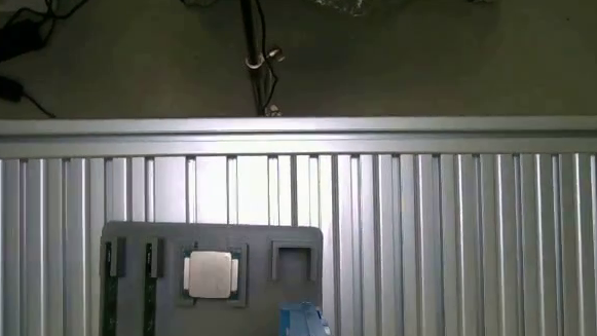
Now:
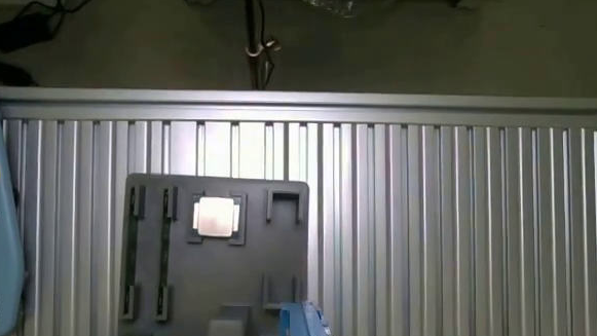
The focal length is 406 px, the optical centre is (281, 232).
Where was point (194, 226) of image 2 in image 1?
[185, 286]
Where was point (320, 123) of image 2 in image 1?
[333, 155]
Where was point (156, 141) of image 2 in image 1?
[138, 181]
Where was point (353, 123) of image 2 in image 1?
[374, 154]
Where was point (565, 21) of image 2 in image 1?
[593, 12]
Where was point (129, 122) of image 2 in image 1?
[106, 159]
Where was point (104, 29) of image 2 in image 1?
[98, 35]
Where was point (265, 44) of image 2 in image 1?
[267, 54]
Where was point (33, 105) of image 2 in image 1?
out of view
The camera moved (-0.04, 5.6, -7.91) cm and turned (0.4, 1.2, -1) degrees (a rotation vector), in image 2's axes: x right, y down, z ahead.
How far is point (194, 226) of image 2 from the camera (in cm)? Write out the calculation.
Same point in image 1: (185, 286)
Lens distortion: small
Without the rotation = (185, 286) rotated by (-0.4, -1.2, 1) degrees = (175, 287)
Shift in y = 287 − 226 = 61 px
Pixels from centre = 287 − 232 = 55 px
Depth = (focal length × move down − pixels from centre × move ahead) / shift = (406 × 5.6 − 55 × (-7.91)) / 61 = (2273.6 − (-435.05)) / 61 = 2708.65 / 61 = 44.4 cm
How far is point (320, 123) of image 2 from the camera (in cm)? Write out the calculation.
Same point in image 1: (333, 155)
Lens distortion: small
Without the rotation = (333, 155) rotated by (-0.4, -1.2, 1) degrees = (326, 159)
Shift in y = 159 − 123 = 36 px
Pixels from centre = 159 − 232 = -73 px
Depth = (focal length × move down − pixels from centre × move ahead) / shift = (406 × 5.6 − (-73) × (-7.91)) / 36 = (2273.6 − 577.43) / 36 = 1696.17 / 36 = 47.1 cm
